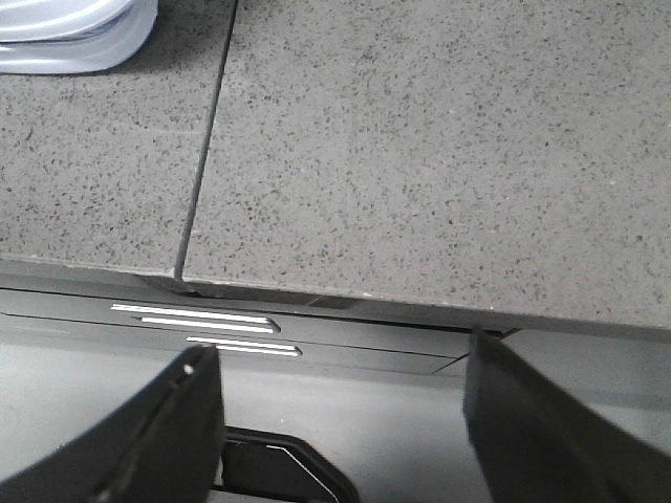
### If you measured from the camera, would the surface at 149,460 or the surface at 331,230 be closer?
The surface at 149,460.

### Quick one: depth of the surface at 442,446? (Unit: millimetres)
930 millimeters.

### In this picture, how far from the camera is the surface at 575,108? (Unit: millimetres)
288 millimeters.

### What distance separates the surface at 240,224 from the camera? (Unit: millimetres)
275 millimeters.

